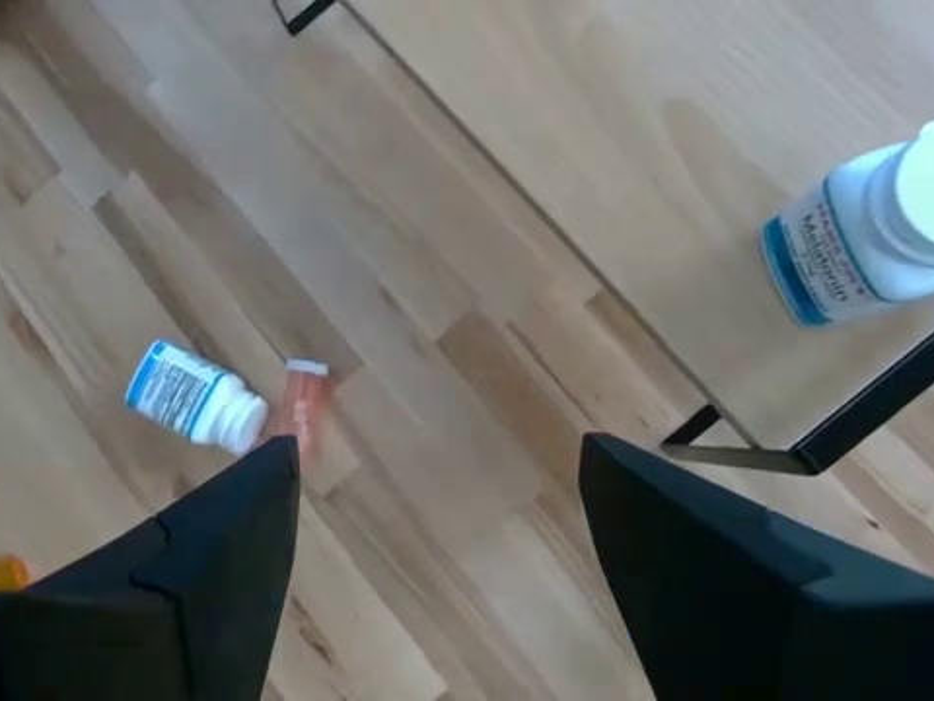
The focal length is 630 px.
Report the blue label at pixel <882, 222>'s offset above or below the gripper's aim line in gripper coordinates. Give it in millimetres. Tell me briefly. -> It's 26 millimetres up in the gripper's frame.
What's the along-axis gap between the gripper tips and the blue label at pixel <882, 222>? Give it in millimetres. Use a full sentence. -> Moving straight along its axis, the tool tip reaches the level of the blue label at pixel <882, 222> after 94 millimetres.
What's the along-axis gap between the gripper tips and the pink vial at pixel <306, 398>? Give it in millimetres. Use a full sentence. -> Moving straight along its axis, the tool tip reaches the level of the pink vial at pixel <306, 398> after 291 millimetres.
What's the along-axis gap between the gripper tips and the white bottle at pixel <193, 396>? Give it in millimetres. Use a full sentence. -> Moving straight along its axis, the tool tip reaches the level of the white bottle at pixel <193, 396> after 270 millimetres.
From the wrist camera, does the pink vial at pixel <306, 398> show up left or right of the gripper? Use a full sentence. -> With respect to the fingers, the pink vial at pixel <306, 398> is located on the left.
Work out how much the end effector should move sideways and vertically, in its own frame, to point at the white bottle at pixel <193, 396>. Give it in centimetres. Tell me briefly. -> The gripper should go 13.7 centimetres left and 11.2 centimetres down.
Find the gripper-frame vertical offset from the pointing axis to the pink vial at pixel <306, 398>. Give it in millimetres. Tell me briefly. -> It's 122 millimetres down in the gripper's frame.
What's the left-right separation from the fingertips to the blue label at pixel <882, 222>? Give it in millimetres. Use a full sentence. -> Taken left-right from the claw, the blue label at pixel <882, 222> is located 137 millimetres right.
